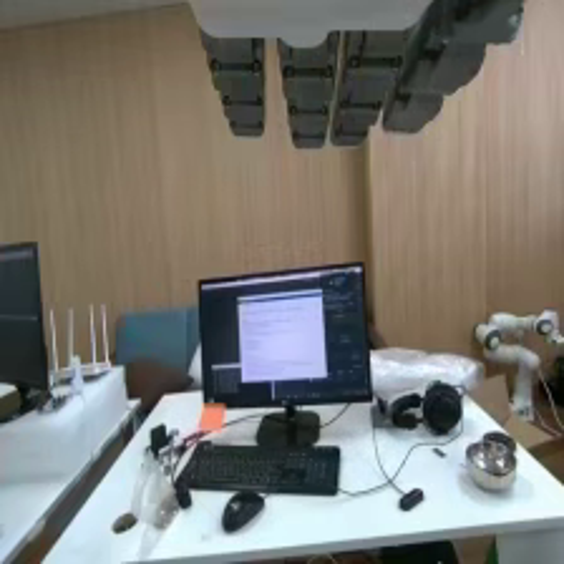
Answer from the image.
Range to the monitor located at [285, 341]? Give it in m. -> About 1.105 meters
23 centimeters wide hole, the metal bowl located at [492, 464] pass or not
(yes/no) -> Yes
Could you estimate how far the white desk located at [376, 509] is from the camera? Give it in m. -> About 0.803 meters
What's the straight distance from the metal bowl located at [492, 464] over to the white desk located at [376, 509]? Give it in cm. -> About 29.7 centimeters
